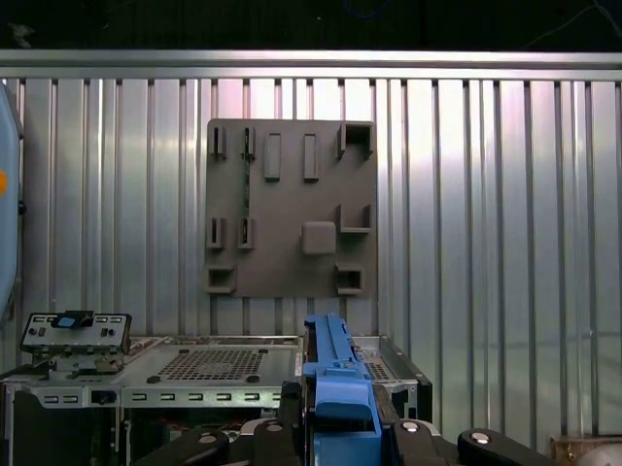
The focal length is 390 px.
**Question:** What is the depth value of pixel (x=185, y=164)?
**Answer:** 0.473m

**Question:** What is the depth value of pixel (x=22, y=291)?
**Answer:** 0.464m

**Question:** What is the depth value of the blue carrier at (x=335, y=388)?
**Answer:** 0.124m

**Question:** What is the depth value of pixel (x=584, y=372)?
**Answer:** 0.483m

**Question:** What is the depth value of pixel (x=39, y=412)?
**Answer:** 0.342m

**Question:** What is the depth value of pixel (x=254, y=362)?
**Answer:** 0.360m

